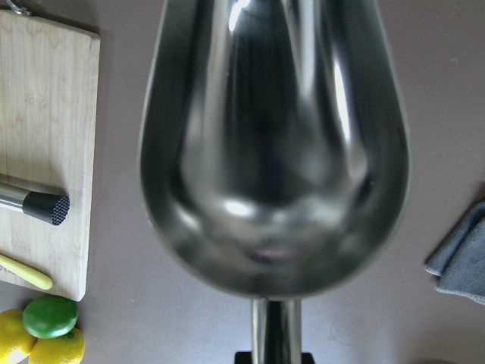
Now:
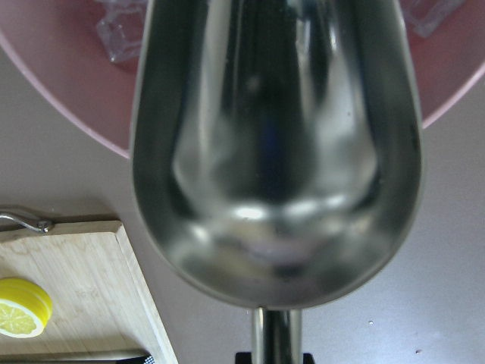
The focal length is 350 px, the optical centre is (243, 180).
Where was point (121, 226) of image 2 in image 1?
[98, 39]
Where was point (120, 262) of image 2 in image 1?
[83, 75]
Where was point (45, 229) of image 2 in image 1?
[26, 12]
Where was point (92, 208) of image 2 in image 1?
[77, 14]
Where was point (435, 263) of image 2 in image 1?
hidden
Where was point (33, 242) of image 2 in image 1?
[9, 20]
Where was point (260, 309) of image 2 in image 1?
moved
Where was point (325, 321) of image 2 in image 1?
hidden
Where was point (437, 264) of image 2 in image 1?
hidden
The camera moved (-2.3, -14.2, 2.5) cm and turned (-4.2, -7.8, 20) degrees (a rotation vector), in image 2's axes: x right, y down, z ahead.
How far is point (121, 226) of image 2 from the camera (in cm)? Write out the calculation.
Same point in image 1: (98, 39)
Lens distortion: small
Corrected for the turn = (98, 39) rotated by (4.2, 7.8, -20) degrees = (105, 67)
Disparity in y = 67 - 226 = -159 px
Pixels from centre = 67 - 180 = -113 px
Depth = (focal length * move down - pixels from centre * move ahead) / disparity = (350 * (-14.2) - (-113) * 2.5) / (-159) = (-4970 - (-282.5)) / (-159) = -4687.5 / (-159) = 29.5 cm
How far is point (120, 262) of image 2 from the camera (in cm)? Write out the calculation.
Same point in image 1: (83, 75)
Lens distortion: small
Corrected for the turn = (83, 75) rotated by (4.2, 7.8, -20) degrees = (105, 105)
Disparity in y = 105 - 262 = -157 px
Pixels from centre = 105 - 180 = -75 px
Depth = (focal length * move down - pixels from centre * move ahead) / disparity = (350 * (-14.2) - (-75) * 2.5) / (-157) = (-4970 - (-187.5)) / (-157) = -4782.5 / (-157) = 30.5 cm
